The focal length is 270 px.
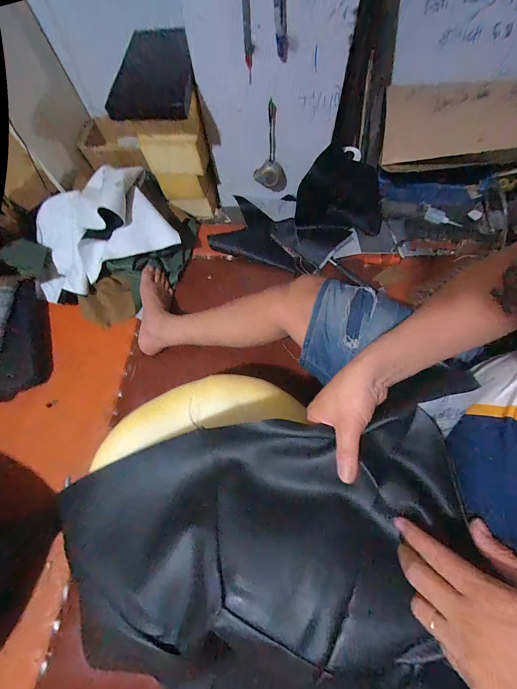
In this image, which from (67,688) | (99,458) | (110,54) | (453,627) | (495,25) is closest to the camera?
(453,627)

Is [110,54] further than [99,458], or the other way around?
[110,54]

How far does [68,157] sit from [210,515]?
1090 millimetres

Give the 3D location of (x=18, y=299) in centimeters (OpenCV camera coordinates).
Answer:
(-64.6, -12.2, 73.7)

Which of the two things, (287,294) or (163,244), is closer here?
(287,294)

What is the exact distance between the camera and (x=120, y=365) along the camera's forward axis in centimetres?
74.7

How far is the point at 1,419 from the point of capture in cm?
64.4

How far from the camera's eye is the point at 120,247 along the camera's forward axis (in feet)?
2.310

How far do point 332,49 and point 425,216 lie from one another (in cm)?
47.9

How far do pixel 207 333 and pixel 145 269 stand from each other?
0.281 meters

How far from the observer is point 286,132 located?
788 millimetres

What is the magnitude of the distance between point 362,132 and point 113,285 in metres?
0.772

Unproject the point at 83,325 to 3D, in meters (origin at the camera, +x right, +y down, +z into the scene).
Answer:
(-0.485, -0.052, 0.759)

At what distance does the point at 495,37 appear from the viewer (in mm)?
584

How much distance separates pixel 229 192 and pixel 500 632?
3.215ft

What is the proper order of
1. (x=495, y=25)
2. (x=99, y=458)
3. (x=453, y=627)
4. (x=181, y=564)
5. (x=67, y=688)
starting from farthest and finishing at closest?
1. (x=495, y=25)
2. (x=67, y=688)
3. (x=99, y=458)
4. (x=181, y=564)
5. (x=453, y=627)

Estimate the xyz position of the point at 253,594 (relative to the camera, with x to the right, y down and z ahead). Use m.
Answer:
(-0.005, 0.268, 0.292)

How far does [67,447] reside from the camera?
0.652m

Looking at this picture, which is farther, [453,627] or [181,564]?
[181,564]

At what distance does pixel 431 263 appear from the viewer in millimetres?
764

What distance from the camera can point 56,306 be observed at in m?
0.774

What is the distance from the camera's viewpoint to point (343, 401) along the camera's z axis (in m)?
0.322

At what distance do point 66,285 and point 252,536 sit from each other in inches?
30.45
